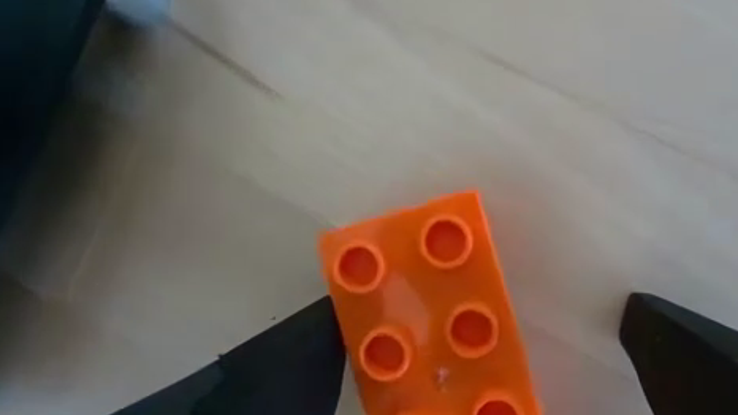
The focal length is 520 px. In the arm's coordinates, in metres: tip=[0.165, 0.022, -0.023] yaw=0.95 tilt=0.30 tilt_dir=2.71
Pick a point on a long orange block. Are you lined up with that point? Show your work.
Long orange block: at (444, 360)
Spot straight below the gripper: (479, 319)
Offset right in the image ≈ -0.007 m
Offset up in the image ≈ -0.001 m
Image right, in the arm's axes = (cos(yaw), sin(yaw)) = (cos(0.95), sin(0.95)) = (0.582, 0.813)
Image up, in the arm's axes = (-sin(yaw), cos(yaw)) = (-0.813, 0.582)
Move = offset right × image right + offset up × image up = -0.007 × (0.582, 0.813) + (-0.001) × (-0.813, 0.582) = (-0.003, -0.006) m
Goal = tip + move = (0.165, 0.022) + (-0.003, -0.006) = (0.162, 0.016) m
Distance to move = √((-0.003)² + (-0.006)²) = 0.007 m
Lined up (within 0.02 m)? 0.007 < 0.02, so yes
